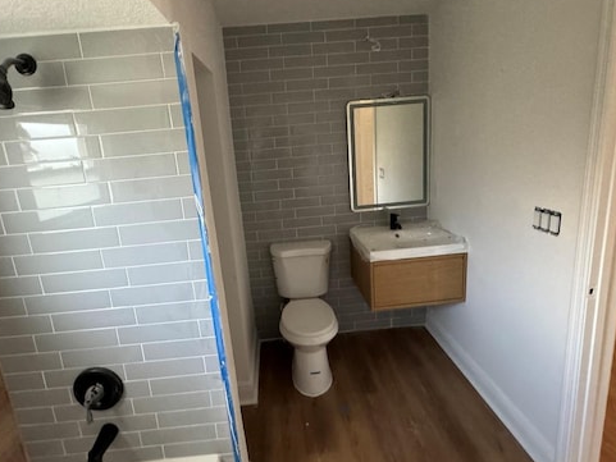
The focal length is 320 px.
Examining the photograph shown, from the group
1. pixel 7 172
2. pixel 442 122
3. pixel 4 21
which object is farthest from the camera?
pixel 442 122

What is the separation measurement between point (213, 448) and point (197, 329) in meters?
0.50

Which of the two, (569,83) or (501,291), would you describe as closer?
(569,83)

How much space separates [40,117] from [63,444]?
3.84ft

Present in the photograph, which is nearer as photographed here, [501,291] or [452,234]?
[501,291]

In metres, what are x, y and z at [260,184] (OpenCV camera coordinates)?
(-0.34, -0.33, 2.23)

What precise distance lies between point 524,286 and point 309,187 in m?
1.34

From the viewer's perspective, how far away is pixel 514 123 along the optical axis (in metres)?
1.50

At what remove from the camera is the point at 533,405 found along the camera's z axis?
165cm

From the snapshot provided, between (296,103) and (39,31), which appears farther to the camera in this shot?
(296,103)

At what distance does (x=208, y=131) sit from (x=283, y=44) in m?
0.94

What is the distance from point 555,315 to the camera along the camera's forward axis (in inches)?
56.5

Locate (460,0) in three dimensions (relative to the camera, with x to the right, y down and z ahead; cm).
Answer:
(83, -127, 172)

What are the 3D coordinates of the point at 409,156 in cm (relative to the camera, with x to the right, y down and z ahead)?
(71, -54, 232)

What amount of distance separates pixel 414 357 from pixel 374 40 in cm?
218

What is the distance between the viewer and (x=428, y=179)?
2.37 metres

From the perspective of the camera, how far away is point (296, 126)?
7.09 ft

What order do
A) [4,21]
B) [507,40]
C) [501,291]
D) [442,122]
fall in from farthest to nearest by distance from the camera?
[442,122] > [501,291] > [507,40] > [4,21]

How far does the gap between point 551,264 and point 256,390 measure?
1.71 meters

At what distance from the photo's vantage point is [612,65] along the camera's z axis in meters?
1.05

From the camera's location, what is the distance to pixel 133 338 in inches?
44.0

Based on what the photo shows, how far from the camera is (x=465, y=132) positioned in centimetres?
188

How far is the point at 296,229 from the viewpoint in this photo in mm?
2353
